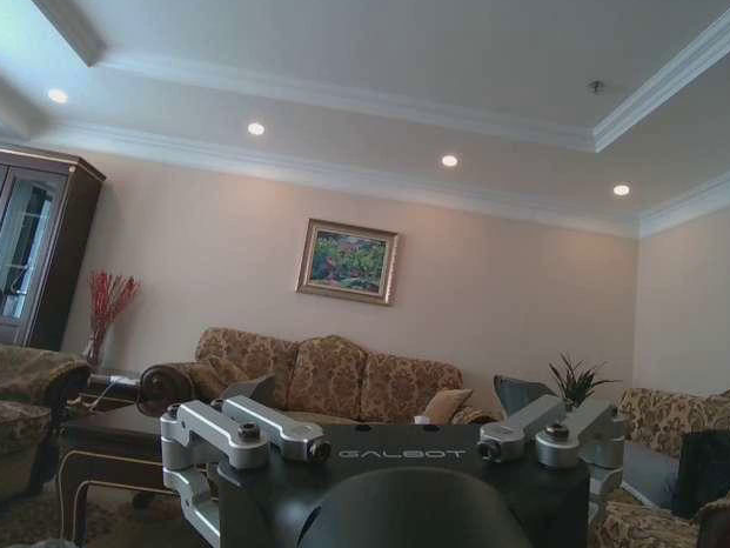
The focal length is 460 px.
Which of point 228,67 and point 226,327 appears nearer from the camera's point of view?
point 228,67

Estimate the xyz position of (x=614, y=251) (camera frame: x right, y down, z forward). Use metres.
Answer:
(2.200, -0.203, 4.030)

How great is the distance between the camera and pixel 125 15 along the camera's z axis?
2.59 metres

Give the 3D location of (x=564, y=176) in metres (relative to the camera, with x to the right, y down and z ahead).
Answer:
(1.547, -0.752, 3.543)

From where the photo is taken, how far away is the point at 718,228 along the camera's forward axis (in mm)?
3218

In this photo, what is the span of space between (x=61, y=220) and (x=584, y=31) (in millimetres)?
3559

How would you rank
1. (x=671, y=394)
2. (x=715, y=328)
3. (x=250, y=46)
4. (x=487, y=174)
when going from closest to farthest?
(x=671, y=394) → (x=250, y=46) → (x=715, y=328) → (x=487, y=174)

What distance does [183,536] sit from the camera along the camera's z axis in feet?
6.37

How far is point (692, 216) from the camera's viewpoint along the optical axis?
11.387 ft

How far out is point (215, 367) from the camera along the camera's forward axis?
9.417ft

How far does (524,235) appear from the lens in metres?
3.99

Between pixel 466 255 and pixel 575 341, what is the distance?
1.17 meters

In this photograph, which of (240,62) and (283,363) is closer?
(240,62)

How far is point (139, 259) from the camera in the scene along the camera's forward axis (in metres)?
3.70

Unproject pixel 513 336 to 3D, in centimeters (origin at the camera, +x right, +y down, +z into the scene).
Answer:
(123.3, 52.4, 381.2)

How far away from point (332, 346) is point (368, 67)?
1951 millimetres

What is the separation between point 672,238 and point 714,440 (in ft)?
8.10

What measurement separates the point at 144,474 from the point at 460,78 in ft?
8.45

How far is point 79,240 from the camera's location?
3566 millimetres

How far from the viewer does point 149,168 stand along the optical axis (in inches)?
151.39

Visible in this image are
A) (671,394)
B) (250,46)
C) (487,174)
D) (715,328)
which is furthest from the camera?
(487,174)

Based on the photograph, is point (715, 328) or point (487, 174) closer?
point (715, 328)

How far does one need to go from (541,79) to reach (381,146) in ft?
4.10
